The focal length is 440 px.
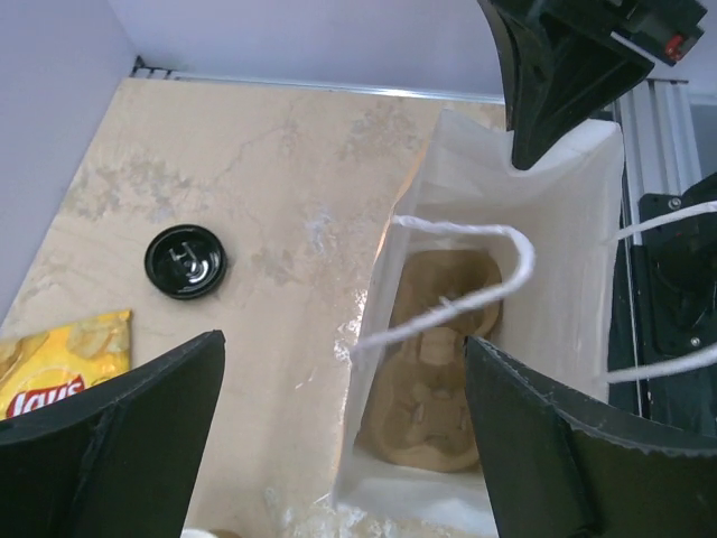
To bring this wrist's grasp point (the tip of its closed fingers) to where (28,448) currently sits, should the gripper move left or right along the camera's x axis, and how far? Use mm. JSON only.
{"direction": "left", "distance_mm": 40}

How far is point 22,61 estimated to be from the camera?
0.52 m

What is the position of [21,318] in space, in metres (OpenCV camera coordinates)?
(-0.418, 0.056, 0.524)

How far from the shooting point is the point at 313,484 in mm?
437

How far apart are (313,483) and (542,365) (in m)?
0.27

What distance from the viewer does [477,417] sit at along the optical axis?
0.13m

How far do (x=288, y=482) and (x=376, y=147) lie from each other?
1.393 feet

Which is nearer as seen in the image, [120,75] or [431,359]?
[431,359]

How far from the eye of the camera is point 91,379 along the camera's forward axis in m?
0.47

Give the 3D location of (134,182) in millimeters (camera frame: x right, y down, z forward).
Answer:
(-317, -124, 595)

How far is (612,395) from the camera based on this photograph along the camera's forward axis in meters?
0.46

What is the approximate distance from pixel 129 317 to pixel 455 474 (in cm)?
40.0

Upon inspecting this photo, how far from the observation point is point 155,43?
0.68 meters

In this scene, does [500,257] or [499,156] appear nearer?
[499,156]

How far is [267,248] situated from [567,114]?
394 millimetres

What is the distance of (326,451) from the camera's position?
44.9 cm

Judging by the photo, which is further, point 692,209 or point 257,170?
point 257,170

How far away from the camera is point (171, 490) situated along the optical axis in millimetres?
107

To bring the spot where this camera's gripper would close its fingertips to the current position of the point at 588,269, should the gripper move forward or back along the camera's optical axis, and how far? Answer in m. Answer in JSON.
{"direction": "forward", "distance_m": 0.100}

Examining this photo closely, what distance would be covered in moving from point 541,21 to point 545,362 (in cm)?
20.2

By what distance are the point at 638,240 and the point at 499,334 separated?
26.3 cm

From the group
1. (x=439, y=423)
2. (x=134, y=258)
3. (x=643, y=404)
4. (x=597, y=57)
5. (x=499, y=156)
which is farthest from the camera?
(x=134, y=258)

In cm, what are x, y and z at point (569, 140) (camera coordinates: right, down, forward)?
(11.7, -7.5, 24.8)

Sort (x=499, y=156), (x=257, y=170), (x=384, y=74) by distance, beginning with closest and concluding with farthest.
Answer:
(x=499, y=156)
(x=257, y=170)
(x=384, y=74)

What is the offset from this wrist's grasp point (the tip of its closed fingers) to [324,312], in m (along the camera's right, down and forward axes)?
(-0.040, 0.022, 0.360)

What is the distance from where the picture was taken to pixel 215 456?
0.45 meters

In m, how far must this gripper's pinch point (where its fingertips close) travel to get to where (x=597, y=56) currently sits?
0.18
